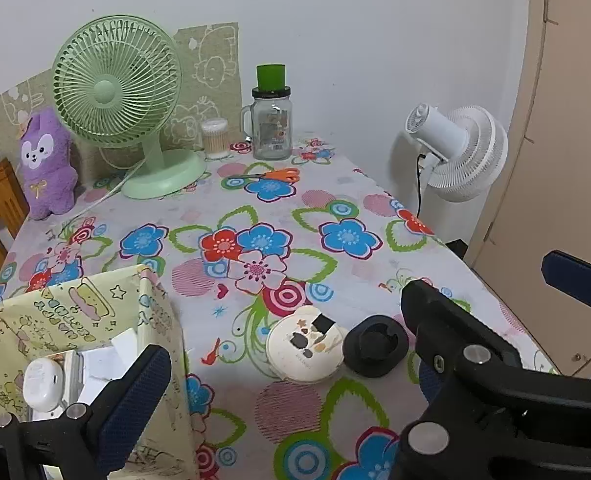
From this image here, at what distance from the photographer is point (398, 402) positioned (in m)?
0.223

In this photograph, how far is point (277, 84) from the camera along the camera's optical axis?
0.491 metres

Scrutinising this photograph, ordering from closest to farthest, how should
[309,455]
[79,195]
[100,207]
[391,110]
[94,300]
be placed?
[309,455] → [94,300] → [100,207] → [79,195] → [391,110]

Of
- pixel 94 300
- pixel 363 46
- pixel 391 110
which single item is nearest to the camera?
pixel 94 300

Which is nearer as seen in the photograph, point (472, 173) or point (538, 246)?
point (472, 173)

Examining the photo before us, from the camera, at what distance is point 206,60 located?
52.8 centimetres

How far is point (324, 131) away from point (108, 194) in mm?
531

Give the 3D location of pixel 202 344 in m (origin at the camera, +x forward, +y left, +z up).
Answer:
(0.270, 0.090, -0.101)

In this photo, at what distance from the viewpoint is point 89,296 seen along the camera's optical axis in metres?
0.209

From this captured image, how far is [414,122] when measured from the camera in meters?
0.688

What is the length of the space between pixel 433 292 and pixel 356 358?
0.594 feet

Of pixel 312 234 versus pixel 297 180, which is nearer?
pixel 312 234

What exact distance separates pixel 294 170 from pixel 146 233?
0.281 metres

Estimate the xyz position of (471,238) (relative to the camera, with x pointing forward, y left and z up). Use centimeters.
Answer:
(130.1, -86.7, 2.3)

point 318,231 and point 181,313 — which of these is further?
point 318,231

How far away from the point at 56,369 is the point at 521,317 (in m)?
1.583

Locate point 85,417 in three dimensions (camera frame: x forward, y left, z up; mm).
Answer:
(59, 61, -50)

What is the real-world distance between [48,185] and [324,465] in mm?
619

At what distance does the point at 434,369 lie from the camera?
6.7 centimetres

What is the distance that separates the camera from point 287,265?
35.4 cm

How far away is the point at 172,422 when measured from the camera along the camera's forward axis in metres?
0.156

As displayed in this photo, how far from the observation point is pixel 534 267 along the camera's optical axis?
98.2cm

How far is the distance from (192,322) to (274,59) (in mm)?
570
